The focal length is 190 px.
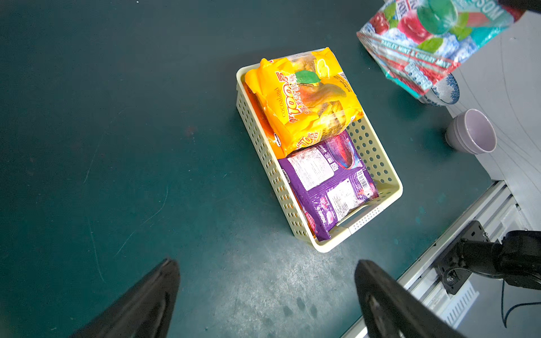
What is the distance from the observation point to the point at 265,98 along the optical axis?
27.4cm

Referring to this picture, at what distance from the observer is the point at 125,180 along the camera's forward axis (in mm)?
289

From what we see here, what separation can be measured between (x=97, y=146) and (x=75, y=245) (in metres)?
0.13

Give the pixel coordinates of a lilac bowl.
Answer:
[472,131]

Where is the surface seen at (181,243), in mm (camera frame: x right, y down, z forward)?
(-132, 115, 292)

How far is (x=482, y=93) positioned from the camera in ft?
1.74

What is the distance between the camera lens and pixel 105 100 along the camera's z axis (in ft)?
1.00

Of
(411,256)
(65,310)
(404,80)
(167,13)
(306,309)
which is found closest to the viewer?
(65,310)

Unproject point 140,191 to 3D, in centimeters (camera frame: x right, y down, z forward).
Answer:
(-19.5, 4.0, 29.2)

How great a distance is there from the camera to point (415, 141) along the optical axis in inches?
19.43

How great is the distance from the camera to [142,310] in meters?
0.07

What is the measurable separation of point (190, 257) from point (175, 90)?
0.27 meters

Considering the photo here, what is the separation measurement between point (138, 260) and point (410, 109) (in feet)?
2.23

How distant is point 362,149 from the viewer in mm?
382

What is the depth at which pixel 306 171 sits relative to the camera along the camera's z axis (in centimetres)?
30.2

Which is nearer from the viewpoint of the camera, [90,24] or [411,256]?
[90,24]

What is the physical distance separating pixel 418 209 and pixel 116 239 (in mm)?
595

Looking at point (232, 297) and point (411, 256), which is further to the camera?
point (411, 256)
